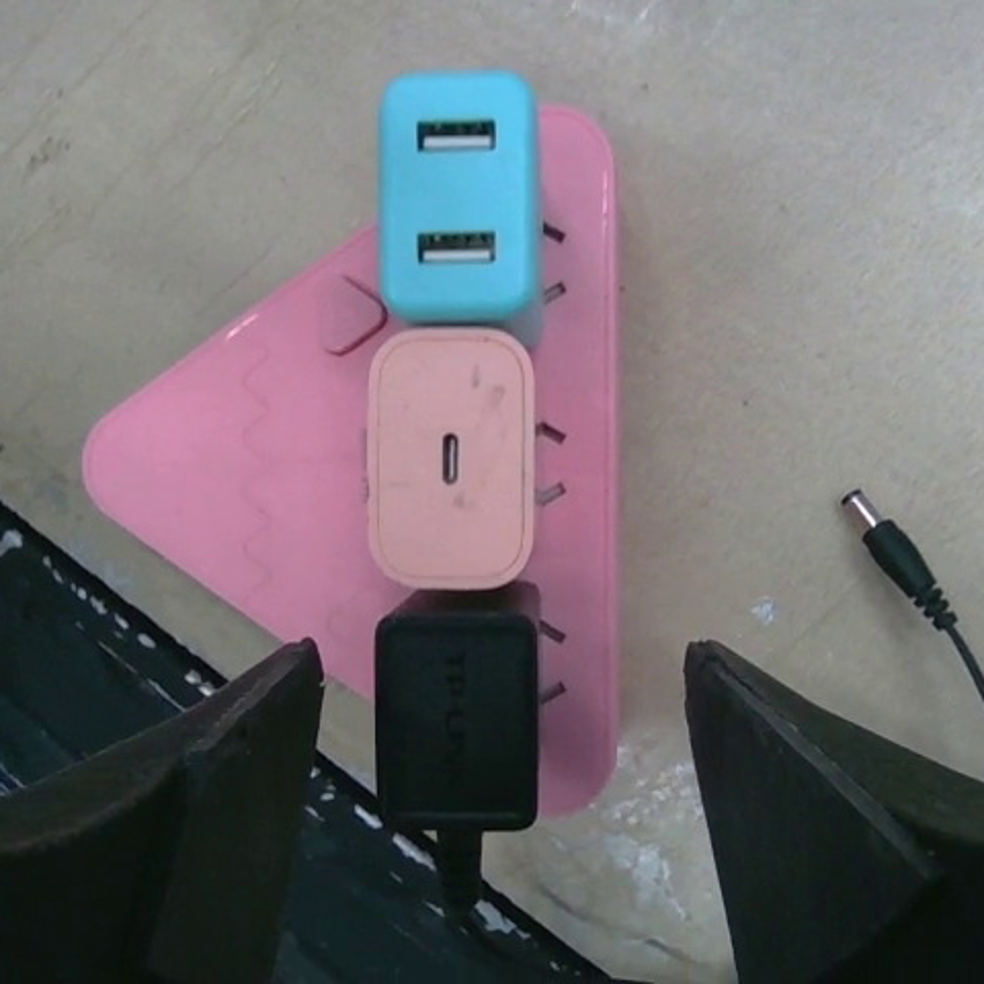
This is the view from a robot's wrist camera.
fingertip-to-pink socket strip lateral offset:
Left by 0.060 meters
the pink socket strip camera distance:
0.191 meters
